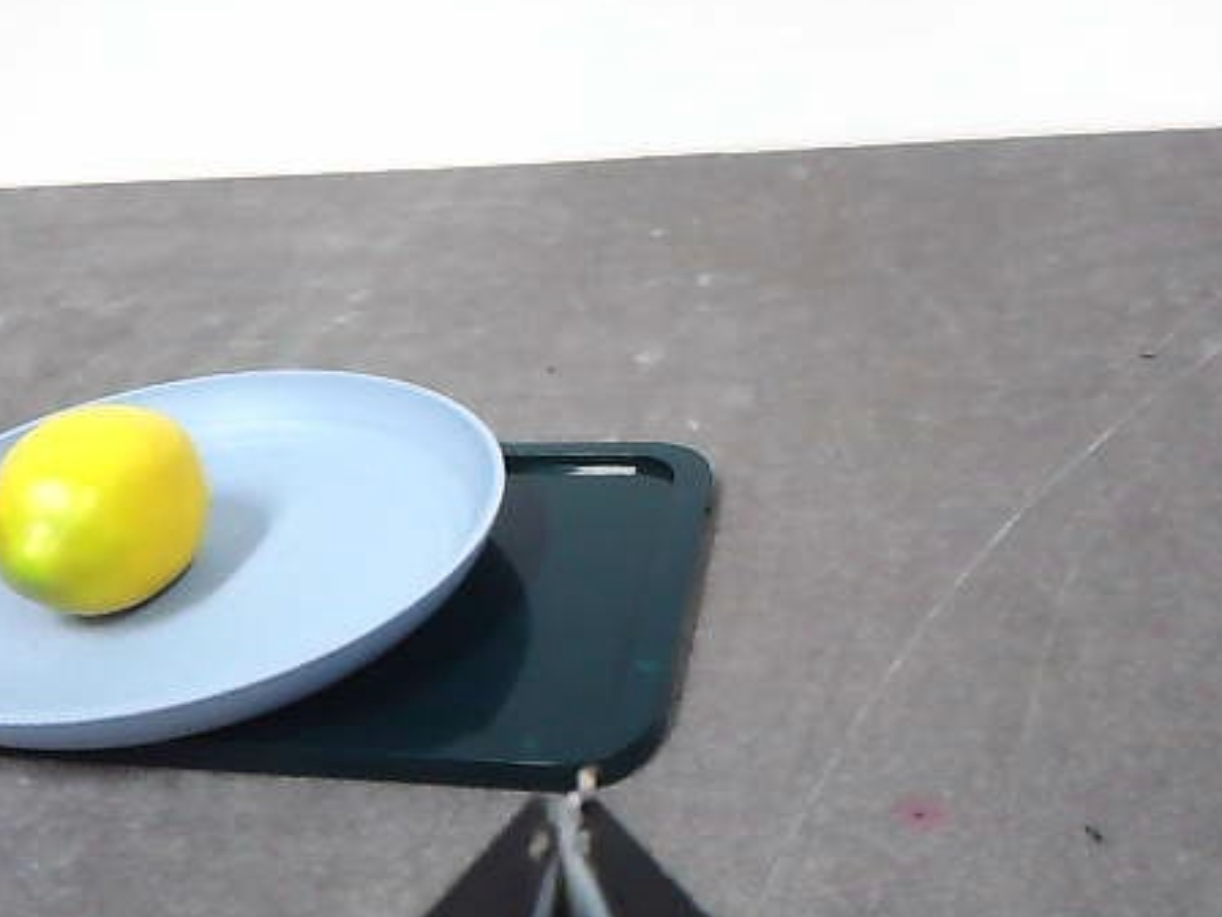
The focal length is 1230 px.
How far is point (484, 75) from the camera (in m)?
0.712
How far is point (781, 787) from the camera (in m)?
0.296
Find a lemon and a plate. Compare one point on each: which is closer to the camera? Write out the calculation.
Lemon: at (94, 525), depth: about 33.4 cm
Plate: at (355, 484), depth: about 40.7 cm
Compare the depths: 33.4 < 40.7
Closer: lemon
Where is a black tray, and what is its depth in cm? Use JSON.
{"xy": [544, 675], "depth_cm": 33.2}
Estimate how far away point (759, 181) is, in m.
0.666
